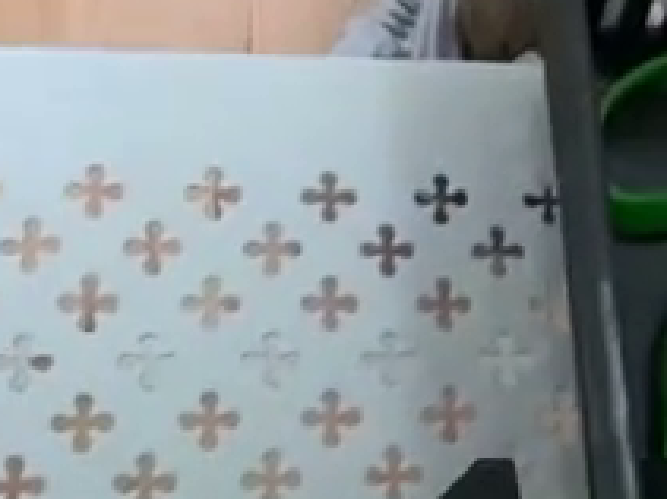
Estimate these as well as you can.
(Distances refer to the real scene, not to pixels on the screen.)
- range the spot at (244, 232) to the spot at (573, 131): 2.3 in.
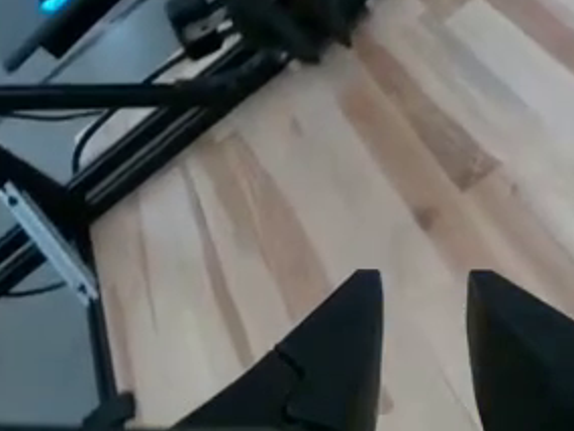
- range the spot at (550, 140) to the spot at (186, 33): 11.6 in.
